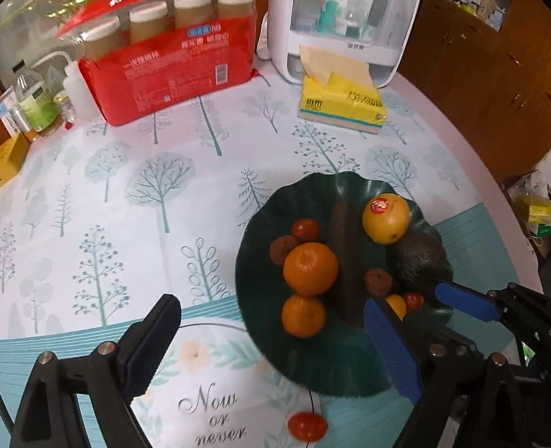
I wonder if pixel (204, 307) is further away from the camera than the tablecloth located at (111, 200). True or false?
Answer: false
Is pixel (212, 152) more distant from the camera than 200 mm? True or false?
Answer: true
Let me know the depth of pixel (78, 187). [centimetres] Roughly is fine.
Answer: 28 cm.
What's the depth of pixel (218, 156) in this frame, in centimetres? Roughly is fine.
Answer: Maybe 31 cm.
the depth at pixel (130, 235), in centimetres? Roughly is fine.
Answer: The camera is 25 cm from pixel (130, 235).
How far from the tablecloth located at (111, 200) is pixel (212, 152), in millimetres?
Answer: Close to 153 mm.
